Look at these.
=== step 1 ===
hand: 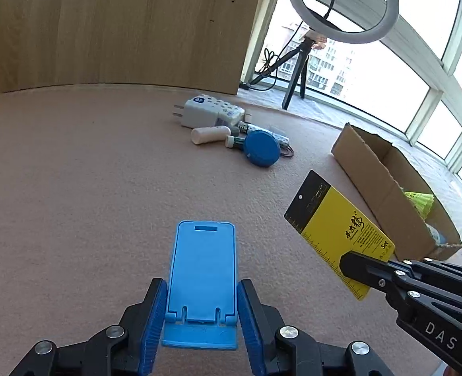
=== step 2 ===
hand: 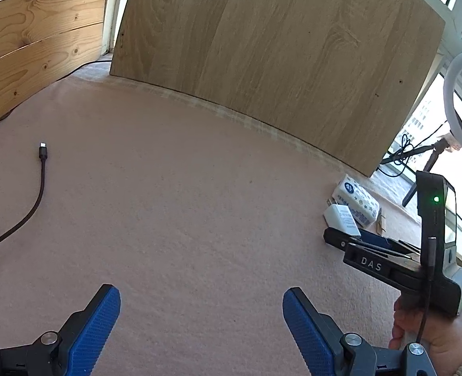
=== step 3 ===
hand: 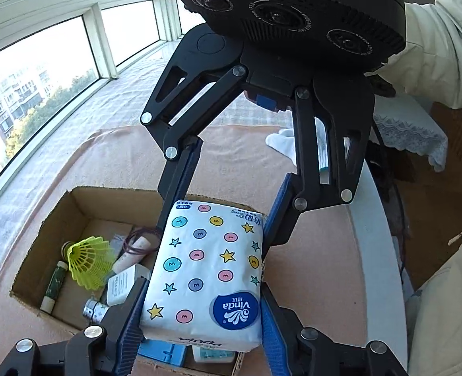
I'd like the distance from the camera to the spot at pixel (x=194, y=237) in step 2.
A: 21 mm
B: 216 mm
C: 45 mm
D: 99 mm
B: 216 mm

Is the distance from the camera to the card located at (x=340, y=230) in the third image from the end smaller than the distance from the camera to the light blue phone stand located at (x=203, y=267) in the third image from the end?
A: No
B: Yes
A: No

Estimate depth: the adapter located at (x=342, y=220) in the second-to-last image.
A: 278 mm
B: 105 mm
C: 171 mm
A: 278 mm

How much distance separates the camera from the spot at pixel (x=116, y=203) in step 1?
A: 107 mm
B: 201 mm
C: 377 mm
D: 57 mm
B: 201 mm

